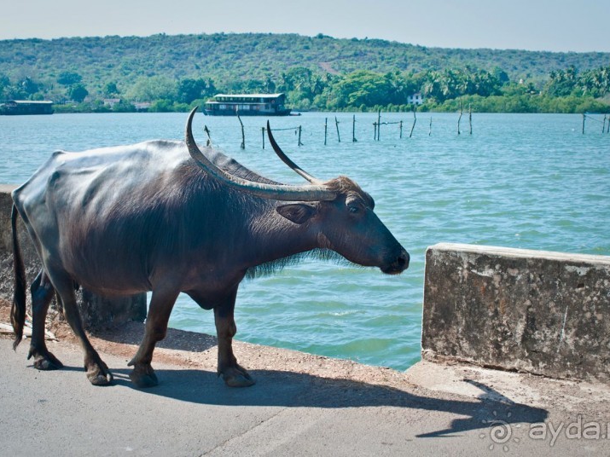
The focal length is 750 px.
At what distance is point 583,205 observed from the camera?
2998cm

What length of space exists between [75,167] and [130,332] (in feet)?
6.15

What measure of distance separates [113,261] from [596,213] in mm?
25455

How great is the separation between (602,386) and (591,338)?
344 mm

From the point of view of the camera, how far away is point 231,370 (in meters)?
5.65

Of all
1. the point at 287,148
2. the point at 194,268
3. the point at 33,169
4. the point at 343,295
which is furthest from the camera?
the point at 287,148

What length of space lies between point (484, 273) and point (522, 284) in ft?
0.96

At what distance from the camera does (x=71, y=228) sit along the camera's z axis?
19.1 ft

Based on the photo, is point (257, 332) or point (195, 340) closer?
point (195, 340)

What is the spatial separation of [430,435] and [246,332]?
319 inches

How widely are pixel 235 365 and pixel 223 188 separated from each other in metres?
1.34

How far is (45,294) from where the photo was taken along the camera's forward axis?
6.29 m

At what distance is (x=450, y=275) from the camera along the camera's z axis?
5.86m

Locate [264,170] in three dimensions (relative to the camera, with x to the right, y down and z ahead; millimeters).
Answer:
(-2221, -3189, 41798)

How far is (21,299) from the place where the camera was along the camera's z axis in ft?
21.3

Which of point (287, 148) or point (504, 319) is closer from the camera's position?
point (504, 319)

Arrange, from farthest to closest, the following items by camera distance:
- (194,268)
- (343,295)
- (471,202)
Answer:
(471,202) → (343,295) → (194,268)

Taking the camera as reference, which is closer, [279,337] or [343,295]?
[279,337]

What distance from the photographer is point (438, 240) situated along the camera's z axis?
21135mm

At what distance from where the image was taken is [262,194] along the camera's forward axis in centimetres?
519

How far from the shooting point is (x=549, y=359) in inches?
221

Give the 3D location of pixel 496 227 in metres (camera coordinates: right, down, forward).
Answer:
(6.11, -0.04, 24.06)

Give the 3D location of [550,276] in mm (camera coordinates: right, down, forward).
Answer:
(1790, 351, 5512)
